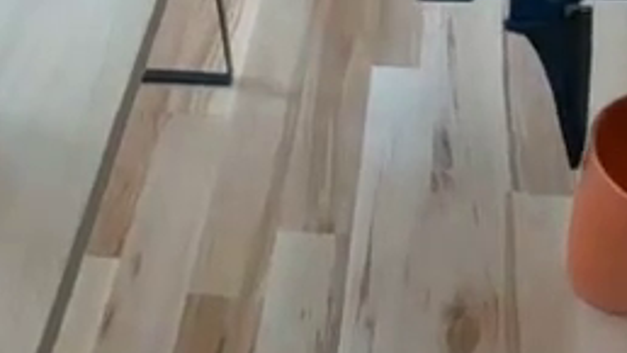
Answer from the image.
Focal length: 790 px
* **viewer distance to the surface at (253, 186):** 19 in.
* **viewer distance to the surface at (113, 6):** 15 in.
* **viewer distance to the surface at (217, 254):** 18 in.
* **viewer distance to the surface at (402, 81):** 22 in.
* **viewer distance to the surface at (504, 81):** 22 in.
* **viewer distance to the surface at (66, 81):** 13 in.
